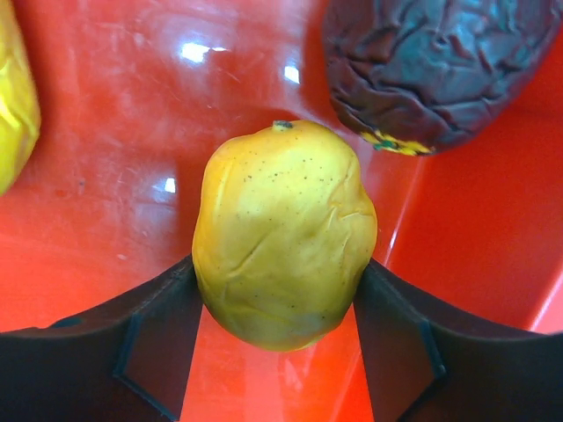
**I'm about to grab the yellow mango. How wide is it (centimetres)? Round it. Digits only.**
6

